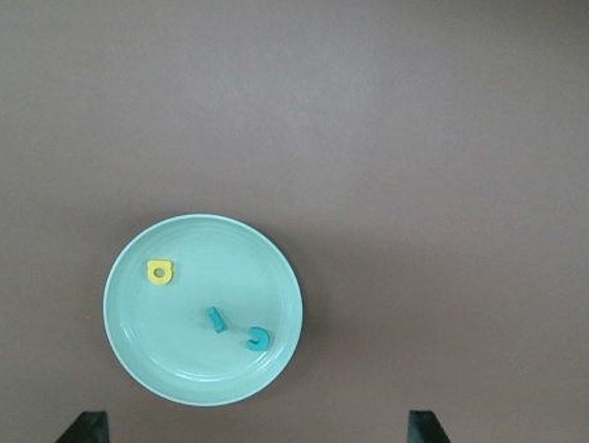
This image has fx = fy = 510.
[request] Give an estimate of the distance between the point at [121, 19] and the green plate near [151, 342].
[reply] about 322 mm
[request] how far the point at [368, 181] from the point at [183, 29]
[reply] about 233 mm
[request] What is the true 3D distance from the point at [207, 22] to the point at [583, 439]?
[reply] about 595 mm
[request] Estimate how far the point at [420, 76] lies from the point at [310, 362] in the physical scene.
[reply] about 313 mm
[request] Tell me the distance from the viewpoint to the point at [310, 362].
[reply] about 538 mm
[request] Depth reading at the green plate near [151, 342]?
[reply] about 522 mm
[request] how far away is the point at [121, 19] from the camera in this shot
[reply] about 488 mm
